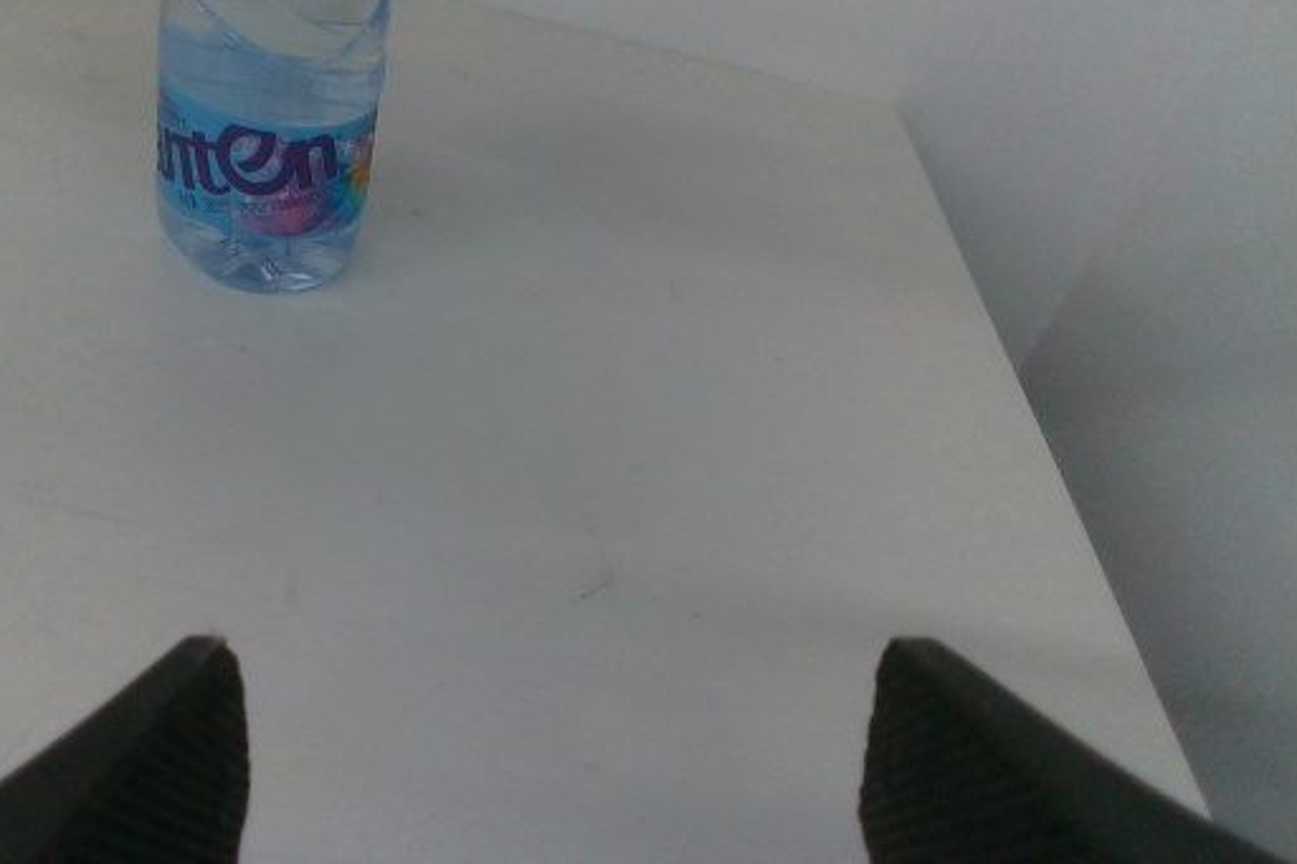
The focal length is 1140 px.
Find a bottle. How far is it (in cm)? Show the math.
Location: (277, 16)
Edges: (158, 121), (373, 121)
Span in pixels = 373 - 158 = 215 px
Physical span ~ 6.4 cm
Distance from the camera = focal length * physical span / span in pixels = 1140 * 6.4 / 215 = 33.9 cm
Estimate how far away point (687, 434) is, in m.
0.365
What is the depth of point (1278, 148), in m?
0.523
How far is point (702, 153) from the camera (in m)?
0.516
